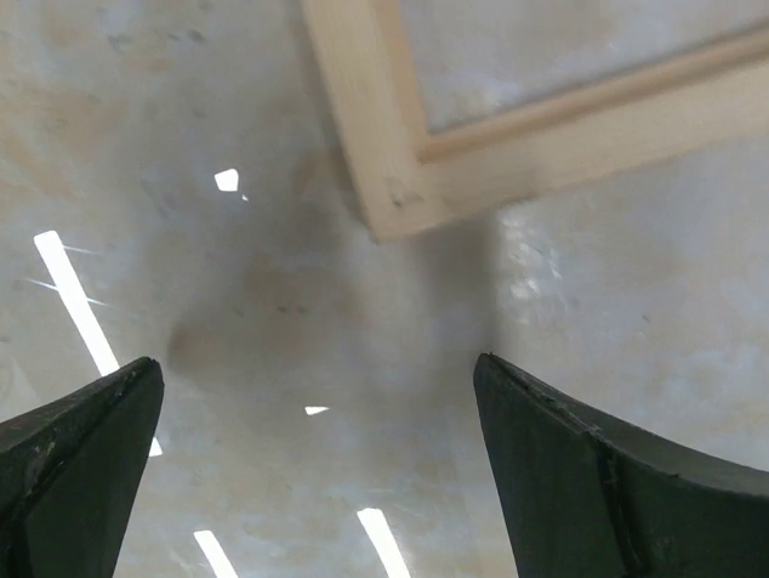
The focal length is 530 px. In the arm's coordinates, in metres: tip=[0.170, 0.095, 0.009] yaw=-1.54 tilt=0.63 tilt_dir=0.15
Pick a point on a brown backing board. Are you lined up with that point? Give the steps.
Brown backing board: at (761, 79)
Going straight down, the gripper lands at: (318, 362)
Gap right in the picture ~ 0.101 m
Gap up in the picture ~ 0.076 m
Picture right, in the arm's axes = (cos(yaw), sin(yaw)) = (cos(-1.54), sin(-1.54)) = (0.031, -1.000)
Picture up, in the arm's axes = (-sin(yaw), cos(yaw)) = (1.000, 0.031)
Move = gap right * picture right + gap up * picture up = 0.101 * (0.031, -1.000) + 0.076 * (1.000, 0.031) = (0.079, -0.099) m
Goal = tip + move = (0.170, 0.095) + (0.079, -0.099) = (0.249, -0.004) m
Length of the move = sqrt(0.079**2 + (-0.099)**2) = 0.127 m
Lined up (within 0.02 m)? 0.127 >= 0.02, so no
